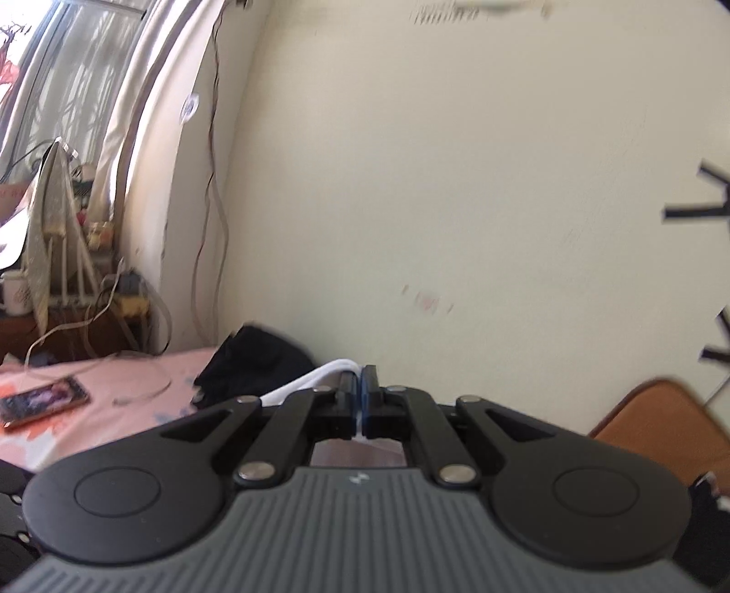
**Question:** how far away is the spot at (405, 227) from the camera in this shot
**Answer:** approximately 62.4 cm

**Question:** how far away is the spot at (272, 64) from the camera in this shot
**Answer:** approximately 82.0 cm

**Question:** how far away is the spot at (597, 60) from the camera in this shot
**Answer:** approximately 38.1 cm

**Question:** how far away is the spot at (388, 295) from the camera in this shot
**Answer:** approximately 65.0 cm

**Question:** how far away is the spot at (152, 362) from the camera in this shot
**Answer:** approximately 61.8 cm

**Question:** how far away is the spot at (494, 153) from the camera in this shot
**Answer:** approximately 51.9 cm

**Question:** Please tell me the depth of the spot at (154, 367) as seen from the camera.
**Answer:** approximately 60.1 cm

